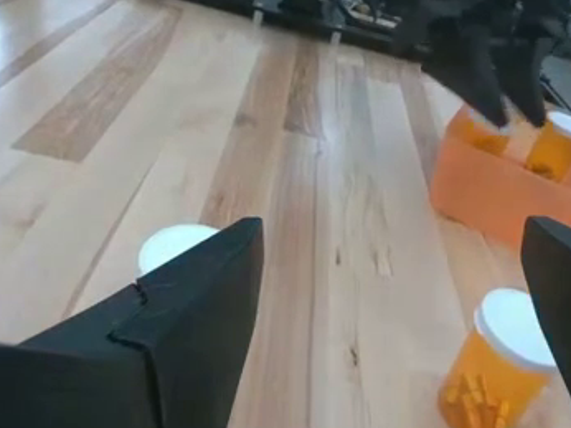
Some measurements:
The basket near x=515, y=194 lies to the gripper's right.
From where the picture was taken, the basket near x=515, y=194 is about 0.41 m away.
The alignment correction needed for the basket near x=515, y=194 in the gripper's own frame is 0.12 m to the right and 0.12 m down.
